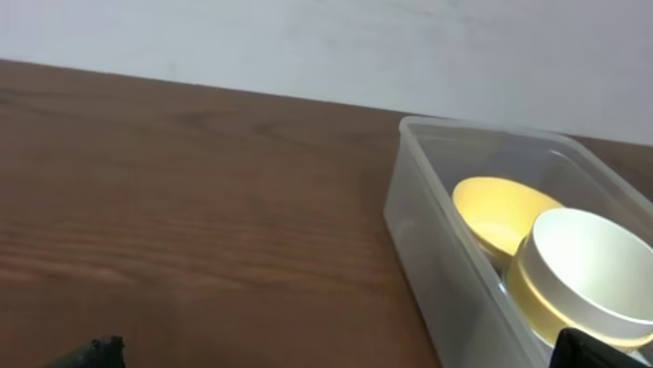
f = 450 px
**Question:** Determine whether point (525, 85) or point (193, 140) is closer to the camera.
**Answer:** point (193, 140)

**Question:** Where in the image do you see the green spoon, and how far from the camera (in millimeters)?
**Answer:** not in view

**Question:** How long would a straight line from the pale wall seen at (298, 19) to point (234, 334) be?
**Answer:** 402 mm

**Question:** Depth estimate for point (340, 307), please.
**Answer:** 323 mm

